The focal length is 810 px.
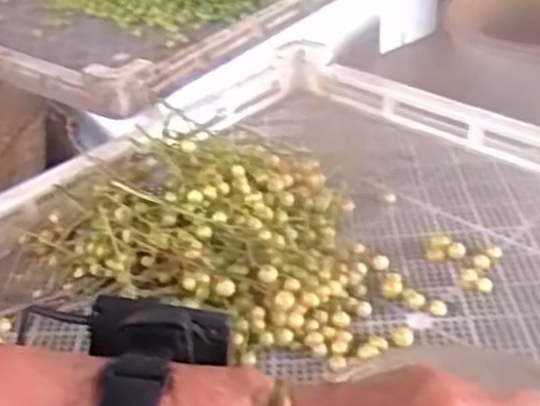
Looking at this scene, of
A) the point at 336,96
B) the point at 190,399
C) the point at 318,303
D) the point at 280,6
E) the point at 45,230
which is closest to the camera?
the point at 190,399

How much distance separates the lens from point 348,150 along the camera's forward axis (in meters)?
1.05

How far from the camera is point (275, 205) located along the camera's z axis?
83.7 centimetres

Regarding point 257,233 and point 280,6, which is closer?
point 257,233

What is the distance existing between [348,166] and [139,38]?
0.48 metres

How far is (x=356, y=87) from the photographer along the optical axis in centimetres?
114.6

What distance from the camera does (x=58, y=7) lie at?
141.4 centimetres

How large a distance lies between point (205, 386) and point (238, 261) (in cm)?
40.6

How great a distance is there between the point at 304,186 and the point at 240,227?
0.15 m

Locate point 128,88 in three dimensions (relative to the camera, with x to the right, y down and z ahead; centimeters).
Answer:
(-18.5, -15.0, 104.8)

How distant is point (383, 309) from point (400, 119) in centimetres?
39.0

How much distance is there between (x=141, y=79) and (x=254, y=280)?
403mm

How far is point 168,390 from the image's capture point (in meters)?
0.35

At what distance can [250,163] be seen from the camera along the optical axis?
900 millimetres

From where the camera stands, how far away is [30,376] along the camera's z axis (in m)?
0.35

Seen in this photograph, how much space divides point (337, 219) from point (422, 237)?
0.09 meters

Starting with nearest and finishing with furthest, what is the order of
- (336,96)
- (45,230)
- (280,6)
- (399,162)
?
1. (45,230)
2. (399,162)
3. (336,96)
4. (280,6)

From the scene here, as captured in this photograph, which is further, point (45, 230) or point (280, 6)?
point (280, 6)

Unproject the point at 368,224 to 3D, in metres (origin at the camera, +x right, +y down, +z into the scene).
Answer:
(0.108, 0.023, 0.904)

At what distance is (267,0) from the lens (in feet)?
4.51

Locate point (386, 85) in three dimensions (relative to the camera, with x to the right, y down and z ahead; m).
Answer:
(0.162, -0.163, 1.127)

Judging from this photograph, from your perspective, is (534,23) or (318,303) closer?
(318,303)

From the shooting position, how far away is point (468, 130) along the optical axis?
1.03 meters
